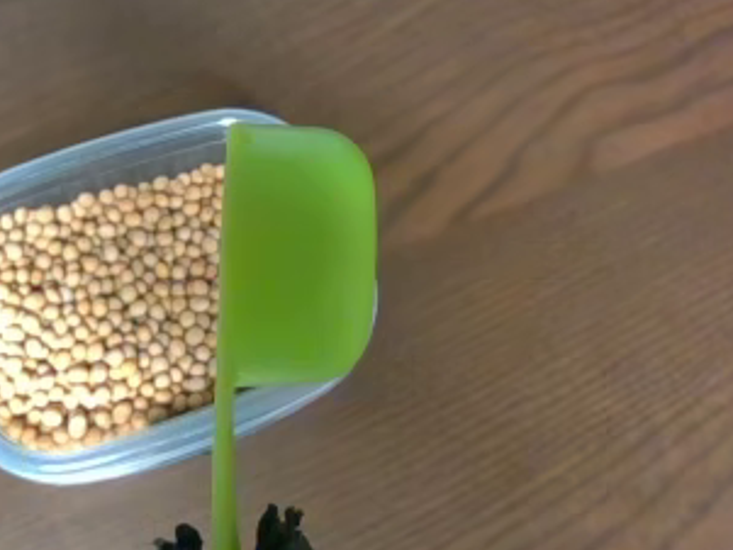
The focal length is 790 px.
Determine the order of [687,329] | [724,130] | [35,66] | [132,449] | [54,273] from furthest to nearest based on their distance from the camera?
[724,130], [687,329], [35,66], [54,273], [132,449]

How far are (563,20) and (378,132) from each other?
0.124 m

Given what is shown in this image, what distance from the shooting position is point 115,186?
0.302 m

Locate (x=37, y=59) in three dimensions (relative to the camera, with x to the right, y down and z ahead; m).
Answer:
(-0.161, -0.106, 0.371)

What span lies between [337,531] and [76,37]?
266 mm

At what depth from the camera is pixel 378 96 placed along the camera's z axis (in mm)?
407

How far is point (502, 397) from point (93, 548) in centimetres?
19.2

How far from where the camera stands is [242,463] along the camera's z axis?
1.093 feet

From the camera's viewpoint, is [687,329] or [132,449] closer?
[132,449]

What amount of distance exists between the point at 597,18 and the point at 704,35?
2.28 inches

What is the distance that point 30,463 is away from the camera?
0.245m

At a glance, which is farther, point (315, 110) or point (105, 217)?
point (315, 110)

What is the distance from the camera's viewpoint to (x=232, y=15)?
40.4 centimetres

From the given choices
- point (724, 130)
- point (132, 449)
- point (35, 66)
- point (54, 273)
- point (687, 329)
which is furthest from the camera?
point (724, 130)

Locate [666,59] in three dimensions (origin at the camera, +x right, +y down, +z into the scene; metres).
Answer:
(0.151, -0.111, 0.454)

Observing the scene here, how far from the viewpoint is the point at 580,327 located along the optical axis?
0.392 metres

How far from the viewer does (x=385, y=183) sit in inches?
15.45

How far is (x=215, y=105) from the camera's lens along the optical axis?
0.385 metres

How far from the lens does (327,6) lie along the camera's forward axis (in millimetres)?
419

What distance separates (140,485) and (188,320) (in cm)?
8.1

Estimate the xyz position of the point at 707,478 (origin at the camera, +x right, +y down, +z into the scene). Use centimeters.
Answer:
(14.9, 9.2, 38.3)

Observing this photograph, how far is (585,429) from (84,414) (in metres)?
0.225

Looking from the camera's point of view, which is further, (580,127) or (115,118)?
(580,127)
